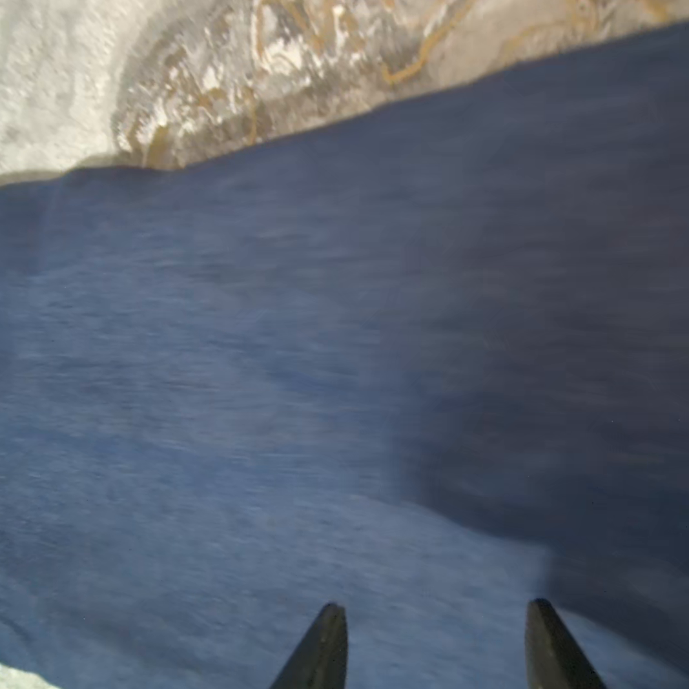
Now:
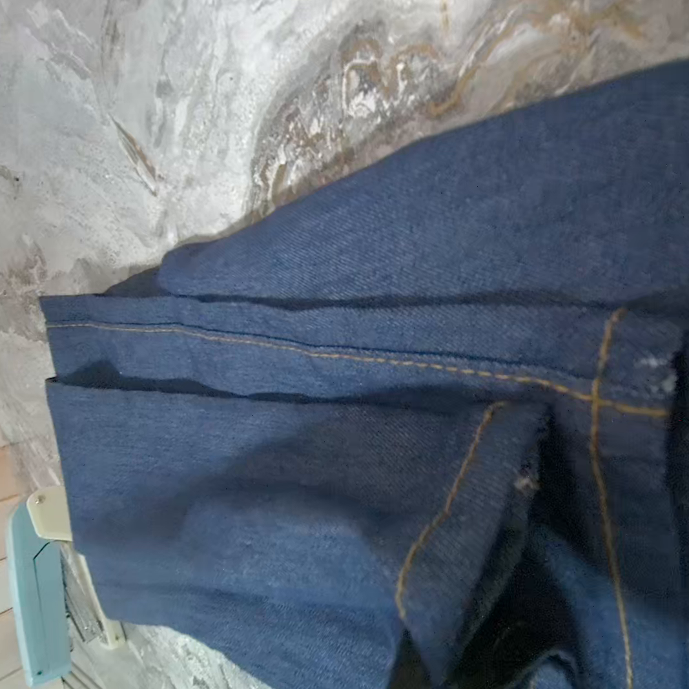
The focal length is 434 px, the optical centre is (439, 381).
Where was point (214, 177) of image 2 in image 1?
[53, 133]
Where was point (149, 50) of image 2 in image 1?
out of view
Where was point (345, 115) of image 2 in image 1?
[256, 69]
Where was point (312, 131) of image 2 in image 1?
[206, 84]
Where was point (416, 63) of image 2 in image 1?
[362, 9]
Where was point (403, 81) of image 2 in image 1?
[342, 32]
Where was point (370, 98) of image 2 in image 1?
[294, 49]
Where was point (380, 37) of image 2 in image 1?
out of view
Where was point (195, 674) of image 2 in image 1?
out of view
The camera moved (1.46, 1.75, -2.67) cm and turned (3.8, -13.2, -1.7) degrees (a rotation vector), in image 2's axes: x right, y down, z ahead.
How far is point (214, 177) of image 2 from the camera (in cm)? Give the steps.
Match in image 1: (53, 133)
Lens distortion: small, but non-square pixels can throw off triangulation
Depth by eye ≈ 19.0 cm
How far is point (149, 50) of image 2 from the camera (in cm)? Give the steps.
Match in image 1: out of view, so can't triangulate
Depth by eye ≈ 20.0 cm
